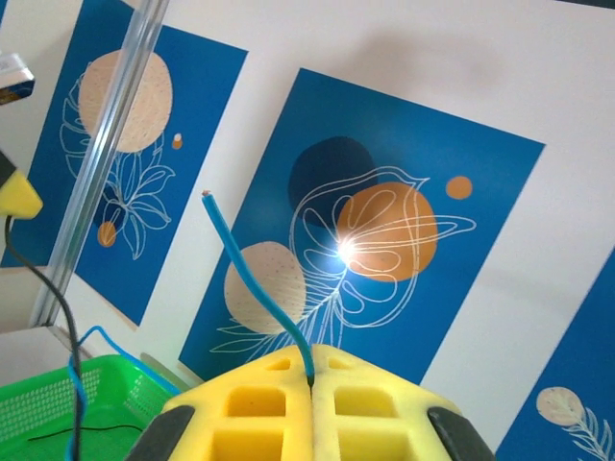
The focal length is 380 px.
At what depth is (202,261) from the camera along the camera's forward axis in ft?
2.451

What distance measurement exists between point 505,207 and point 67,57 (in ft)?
2.740

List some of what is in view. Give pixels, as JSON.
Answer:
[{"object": "blue cable", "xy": [252, 279]}]

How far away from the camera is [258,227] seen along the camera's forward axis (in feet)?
2.283

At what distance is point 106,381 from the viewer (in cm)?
72.3

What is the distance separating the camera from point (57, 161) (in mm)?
803

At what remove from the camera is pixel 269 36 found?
0.707m

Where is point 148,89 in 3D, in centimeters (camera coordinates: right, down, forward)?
(-34.9, -31.2, 83.3)

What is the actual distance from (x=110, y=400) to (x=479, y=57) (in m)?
0.883

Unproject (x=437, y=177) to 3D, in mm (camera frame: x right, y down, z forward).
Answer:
(199, -80, 567)

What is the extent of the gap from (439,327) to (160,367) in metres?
0.565

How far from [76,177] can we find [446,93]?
31.14 inches

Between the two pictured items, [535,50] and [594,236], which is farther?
[535,50]

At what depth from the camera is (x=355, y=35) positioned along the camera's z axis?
0.635 metres

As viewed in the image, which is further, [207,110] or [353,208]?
[207,110]

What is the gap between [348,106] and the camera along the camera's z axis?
63.3 cm

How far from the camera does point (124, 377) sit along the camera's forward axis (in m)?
0.737

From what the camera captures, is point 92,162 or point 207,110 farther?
point 92,162
